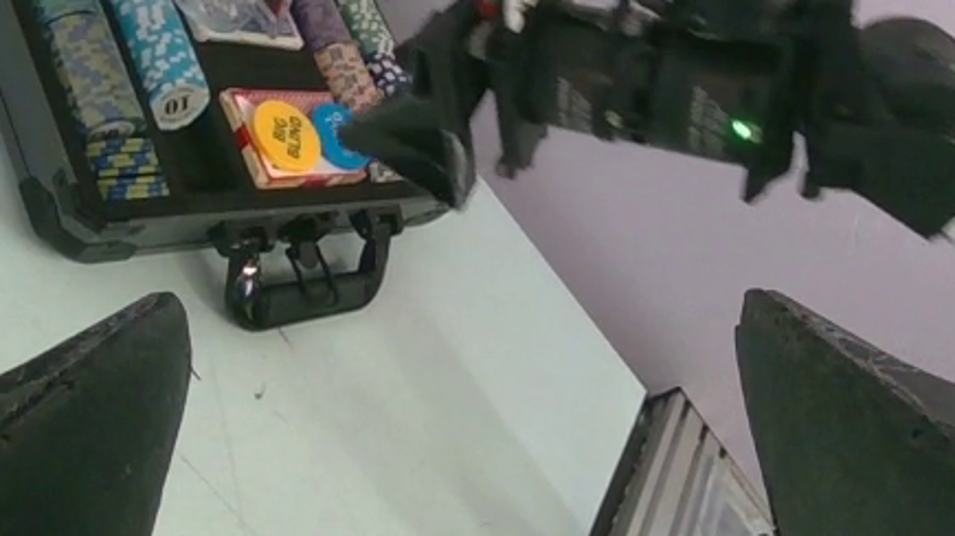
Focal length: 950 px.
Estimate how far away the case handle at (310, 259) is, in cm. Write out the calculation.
Real size ≈ 6.3 cm
Edges: (306, 219), (317, 318)
Apparent size = sqrt((317 - 306)^2 + (318 - 219)^2) = 100 px
Distance = focal length * real size / apparent size = 950 * 6.3 / 100 = 59.9 cm
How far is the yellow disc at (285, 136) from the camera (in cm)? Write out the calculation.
Real size ≈ 4.6 cm
Edges: (254, 121), (319, 154)
Apparent size = sqrt((319 - 254)^2 + (154 - 121)^2) = 73 px
Distance = focal length * real size / apparent size = 950 * 4.6 / 73 = 59.9 cm
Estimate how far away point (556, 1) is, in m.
0.404
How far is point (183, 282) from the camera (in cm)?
55.6
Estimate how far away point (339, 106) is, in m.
0.640
